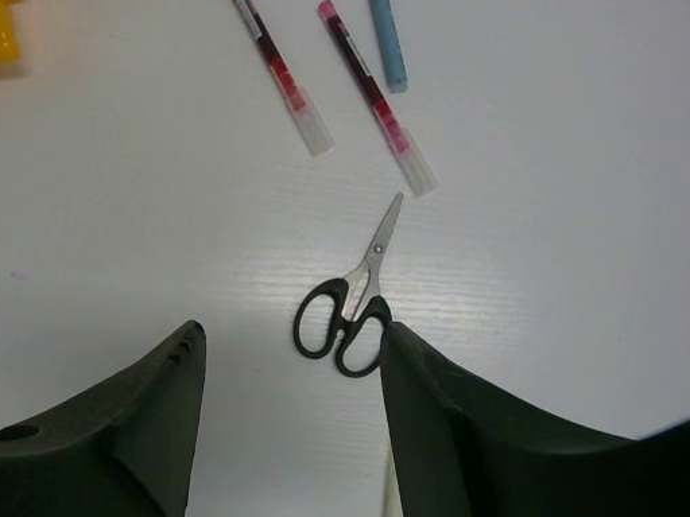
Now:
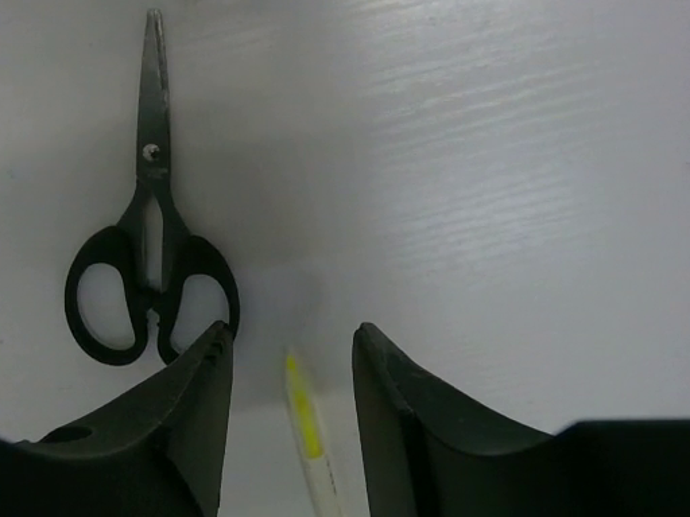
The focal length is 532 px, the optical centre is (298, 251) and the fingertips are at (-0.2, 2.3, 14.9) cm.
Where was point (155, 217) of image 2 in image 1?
[365, 281]
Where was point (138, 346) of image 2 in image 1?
[324, 350]
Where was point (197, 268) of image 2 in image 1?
[376, 313]
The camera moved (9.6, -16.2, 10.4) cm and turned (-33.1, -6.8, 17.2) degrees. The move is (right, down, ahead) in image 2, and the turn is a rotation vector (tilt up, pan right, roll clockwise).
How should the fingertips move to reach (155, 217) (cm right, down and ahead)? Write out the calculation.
In image 1: (365, 281)
Lens distortion: small
Corrected for the turn = (365, 281) rotated by (33.1, 6.8, -17.2) degrees = (402, -92)
Shift in y = -92 - 217 = -309 px
Pixels from centre = -92 - 251 = -343 px
Depth = (focal length · move down - pixels from centre · move ahead) / shift = (532 · (-16.2) - (-343) · 10.4) / (-309) = (-8618.4 - (-3567.2)) / (-309) = -5051.2 / (-309) = 16.3 cm
Right of the camera = (x - centre x) · depth / focal length = (155 - 298) · 16.3 / 532 = -4.4 cm
Down from the camera = (y - centre y) · depth / focal length = (217 - 251) · 16.3 / 532 = -1.0 cm
From the fingertips = (right, down, depth) - fingertips = (-4.4, -1.0, 16.3) - (-0.2, 2.3, 14.9) = (-4.2, -3.3, 1.4) cm
Would closing now pinch that exact spot? no
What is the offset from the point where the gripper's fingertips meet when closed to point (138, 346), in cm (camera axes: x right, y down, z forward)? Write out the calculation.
In image 1: (324, 350)
Lens distortion: small
Corrected for the turn = (324, 350) rotated by (33.1, 6.8, -17.2) degrees = (374, 9)
Shift in y = 9 - 346 = -337 px
Pixels from centre = 9 - 251 = -242 px
Depth = (focal length · move down - pixels from centre · move ahead) / shift = (532 · (-16.2) - (-242) · 10.4) / (-337) = (-8618.4 - (-2516.8)) / (-337) = -6101.6 / (-337) = 18.1 cm
Right of the camera = (x - centre x) · depth / focal length = (138 - 298) · 18.1 / 532 = -5.4 cm
Down from the camera = (y - centre y) · depth / focal length = (346 - 251) · 18.1 / 532 = 3.2 cm
From the fingertips = (right, down, depth) - fingertips = (-5.4, 3.2, 18.1) - (-0.2, 2.3, 14.9) = (-5.2, 0.9, 3.2) cm
Would closing now pinch that exact spot? no
